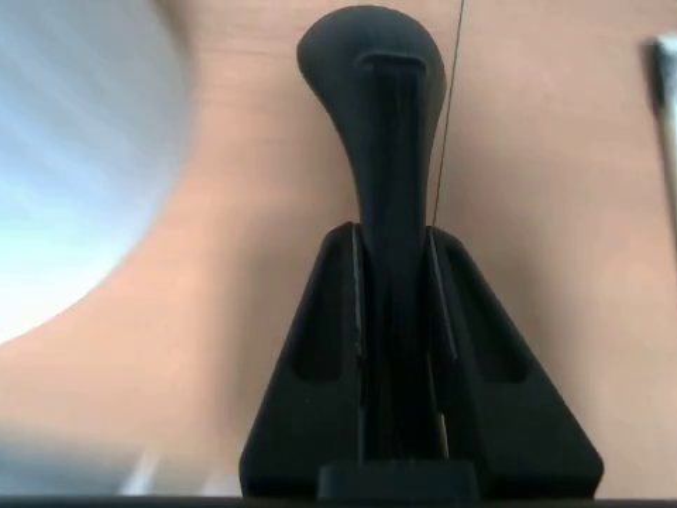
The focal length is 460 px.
The z-distance from the camera to pixel (185, 240) is 18.7 centimeters.
The z-distance from the camera to pixel (55, 452) is 16.6 centimeters.
The z-distance from the camera to pixel (557, 144) is 19.0 centimeters.
The z-distance from the camera to pixel (181, 285) is 18.2 centimeters.
